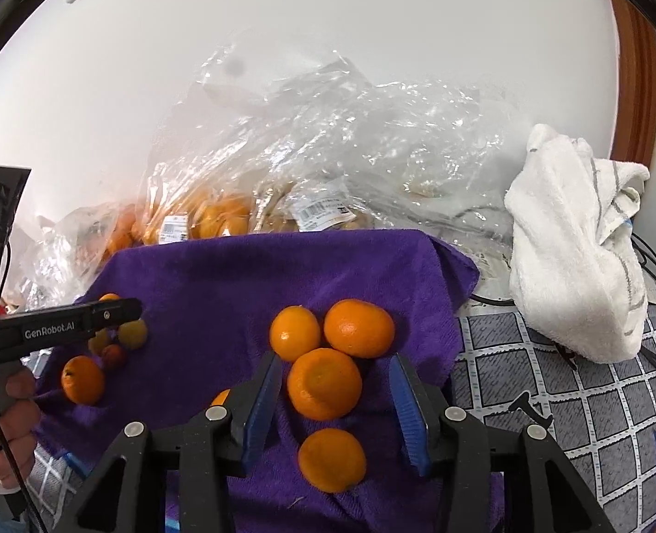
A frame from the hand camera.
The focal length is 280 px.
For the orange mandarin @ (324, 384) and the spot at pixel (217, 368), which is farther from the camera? The spot at pixel (217, 368).
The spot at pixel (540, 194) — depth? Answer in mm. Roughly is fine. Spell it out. One hundred sixty-eight millimetres.
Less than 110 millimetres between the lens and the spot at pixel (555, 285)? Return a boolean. False
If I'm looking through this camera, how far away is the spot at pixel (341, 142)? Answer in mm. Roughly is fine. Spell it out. Two hundred sixty-nine millimetres.
